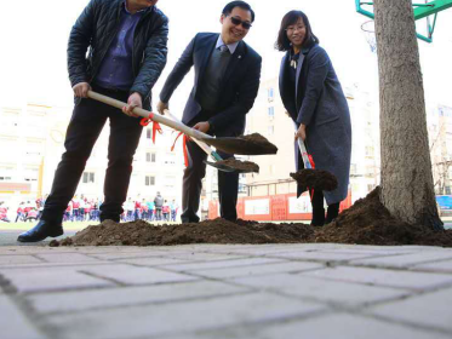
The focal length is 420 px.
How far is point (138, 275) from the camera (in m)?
1.142
